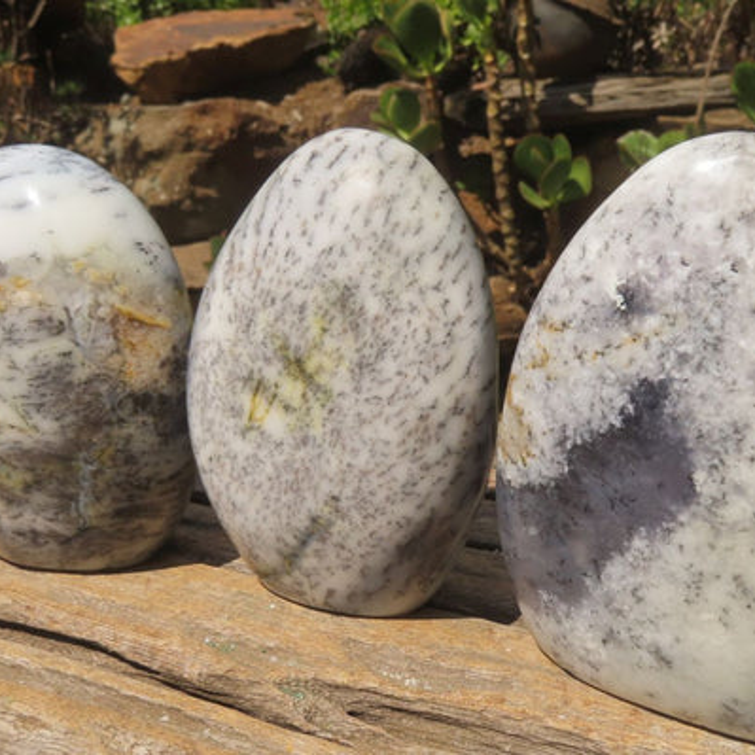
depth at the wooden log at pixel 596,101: 84.3 cm.
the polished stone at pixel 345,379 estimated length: 13.8 cm.
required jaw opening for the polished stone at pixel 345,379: 8.7 cm.
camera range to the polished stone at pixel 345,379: 49.8 cm.
